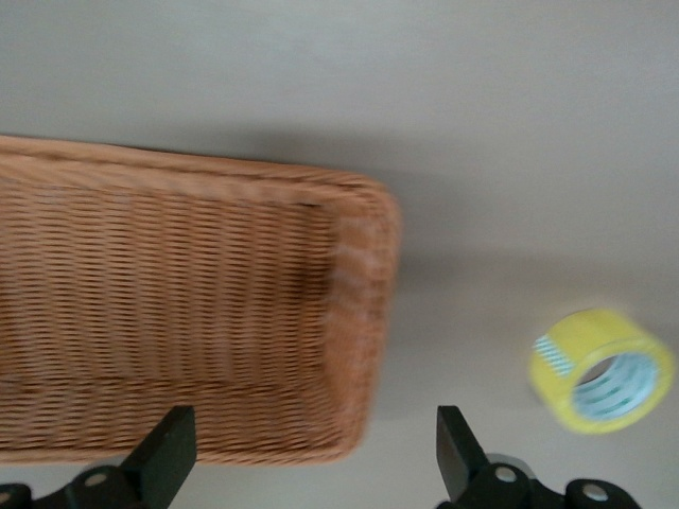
The sideways correction needed to align the end effector with the tape is 22cm to the right.
To face the brown wicker basket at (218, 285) head-on, the hand should translate 9cm to the left and 3cm up.
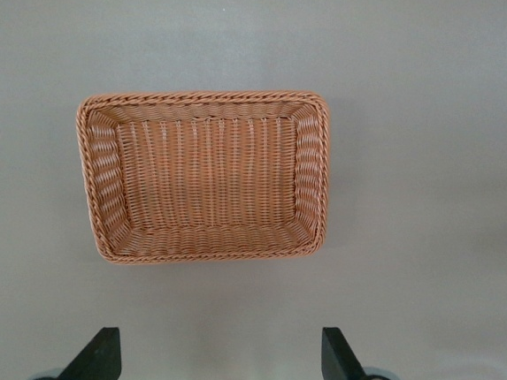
The sideways correction needed to align the end effector with the brown wicker basket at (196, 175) is 6cm to the left.
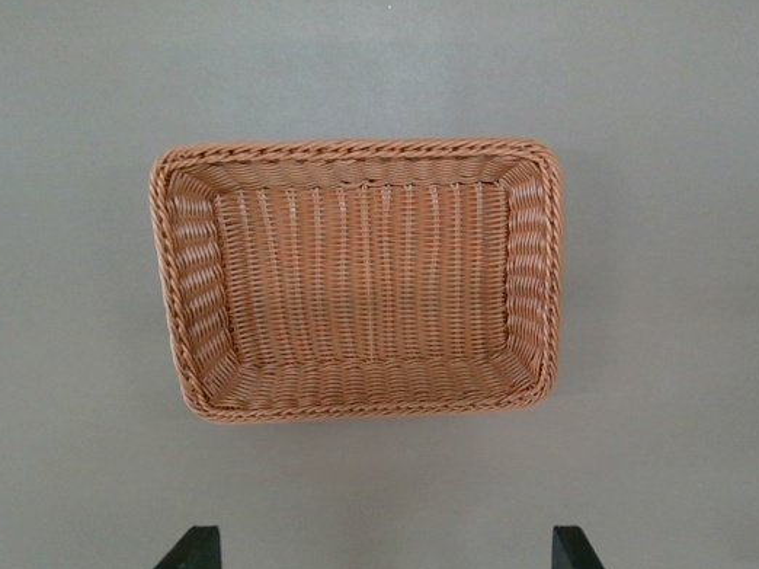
The sideways correction needed to align the end effector with the brown wicker basket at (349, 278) is 6cm to the left.
